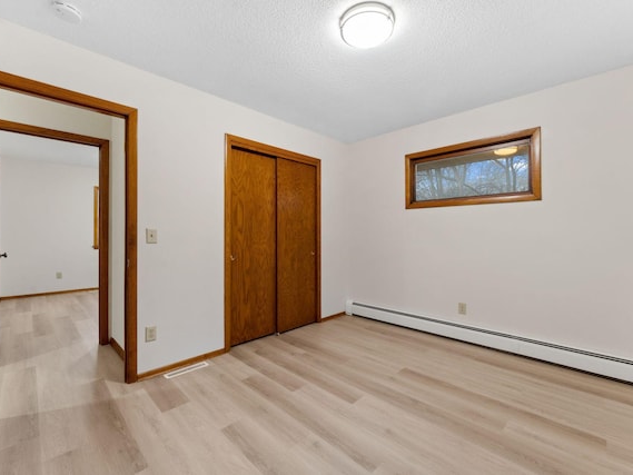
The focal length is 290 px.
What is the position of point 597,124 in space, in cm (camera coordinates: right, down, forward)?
(219, -88, 219)

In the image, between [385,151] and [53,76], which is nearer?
[53,76]

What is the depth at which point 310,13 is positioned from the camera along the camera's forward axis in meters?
1.60

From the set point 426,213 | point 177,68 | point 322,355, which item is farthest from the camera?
point 426,213

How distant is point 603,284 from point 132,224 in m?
3.60

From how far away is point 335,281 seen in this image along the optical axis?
3.80 m

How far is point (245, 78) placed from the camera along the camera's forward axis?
2290mm

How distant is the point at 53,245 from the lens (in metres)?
5.37

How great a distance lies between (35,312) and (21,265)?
1586 mm

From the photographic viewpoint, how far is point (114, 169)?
2.75m

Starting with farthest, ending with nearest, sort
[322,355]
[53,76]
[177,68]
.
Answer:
[322,355] > [177,68] > [53,76]

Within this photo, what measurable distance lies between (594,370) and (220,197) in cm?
336

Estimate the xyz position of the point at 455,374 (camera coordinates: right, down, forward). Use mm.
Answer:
(1090, 1070, 2220)

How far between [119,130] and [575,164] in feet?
12.8

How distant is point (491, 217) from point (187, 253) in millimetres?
2795

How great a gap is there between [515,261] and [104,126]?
4.12 metres

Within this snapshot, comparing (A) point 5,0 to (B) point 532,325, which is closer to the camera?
(A) point 5,0

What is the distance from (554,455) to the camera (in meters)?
1.39

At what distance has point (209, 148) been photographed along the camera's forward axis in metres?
2.56

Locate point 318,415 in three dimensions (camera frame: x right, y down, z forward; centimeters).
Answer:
(2, 108, 174)

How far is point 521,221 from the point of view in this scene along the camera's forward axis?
8.34 feet

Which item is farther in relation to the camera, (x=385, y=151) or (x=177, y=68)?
(x=385, y=151)

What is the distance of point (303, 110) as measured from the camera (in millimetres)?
2888
